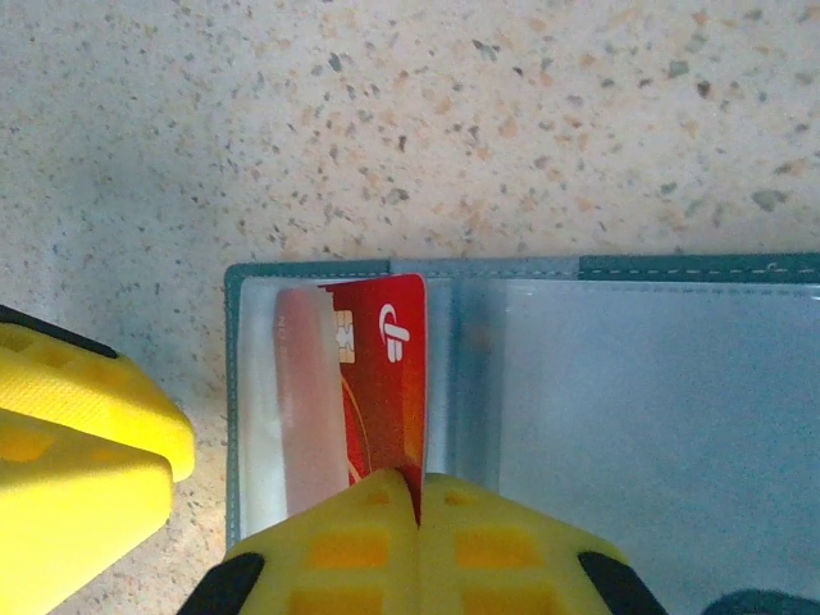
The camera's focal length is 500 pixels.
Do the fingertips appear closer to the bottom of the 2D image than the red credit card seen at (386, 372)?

Yep

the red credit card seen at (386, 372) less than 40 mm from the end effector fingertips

Yep

